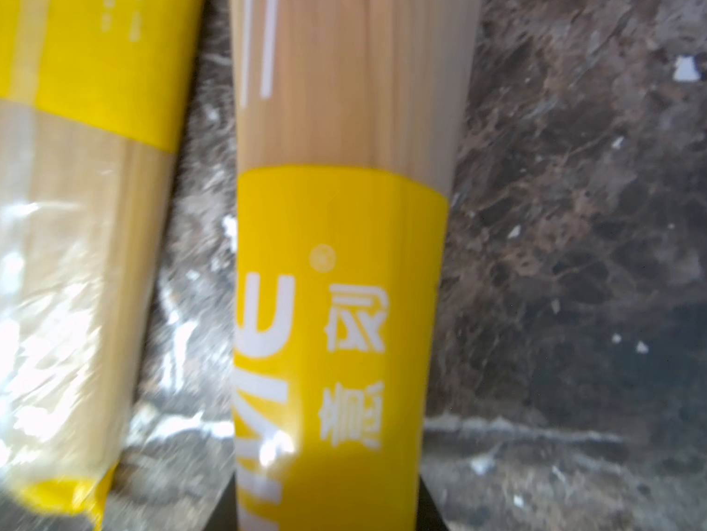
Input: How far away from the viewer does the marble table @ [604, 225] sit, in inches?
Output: Roughly 4.3in.
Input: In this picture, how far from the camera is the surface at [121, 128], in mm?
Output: Roughly 93mm.
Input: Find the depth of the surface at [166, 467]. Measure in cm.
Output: Roughly 12.8cm.
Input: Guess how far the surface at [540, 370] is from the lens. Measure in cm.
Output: Roughly 11.5cm.
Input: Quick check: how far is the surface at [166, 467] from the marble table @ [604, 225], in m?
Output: Roughly 0.190m.
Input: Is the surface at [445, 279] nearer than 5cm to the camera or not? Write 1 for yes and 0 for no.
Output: 0
